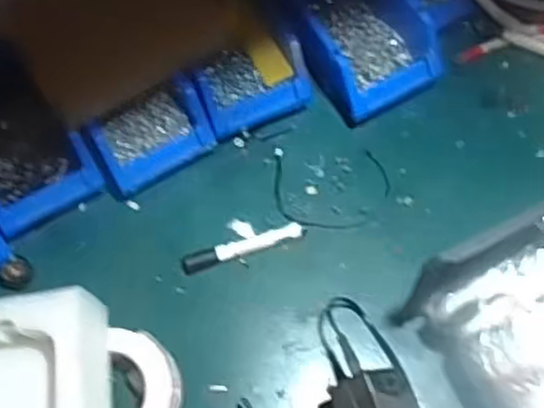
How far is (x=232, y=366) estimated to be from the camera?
71.2 cm

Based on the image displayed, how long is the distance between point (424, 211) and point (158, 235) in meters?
0.28

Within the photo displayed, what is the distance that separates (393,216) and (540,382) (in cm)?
23.4

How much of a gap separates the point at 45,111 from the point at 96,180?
0.315 feet

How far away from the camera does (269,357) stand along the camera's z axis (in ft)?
2.35

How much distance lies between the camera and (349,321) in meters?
0.72

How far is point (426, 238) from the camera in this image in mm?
772

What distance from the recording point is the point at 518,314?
631 mm

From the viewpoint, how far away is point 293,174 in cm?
79.1

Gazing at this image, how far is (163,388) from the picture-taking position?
25.45 inches

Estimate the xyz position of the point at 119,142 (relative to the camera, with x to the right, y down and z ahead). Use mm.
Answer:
(-160, -63, 762)

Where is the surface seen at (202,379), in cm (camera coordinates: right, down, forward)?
(-6.9, 17.3, 70.6)

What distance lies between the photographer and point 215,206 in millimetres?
777

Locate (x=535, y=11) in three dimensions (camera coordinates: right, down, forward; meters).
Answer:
(0.292, -0.213, 0.843)

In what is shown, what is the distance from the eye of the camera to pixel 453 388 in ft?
2.35
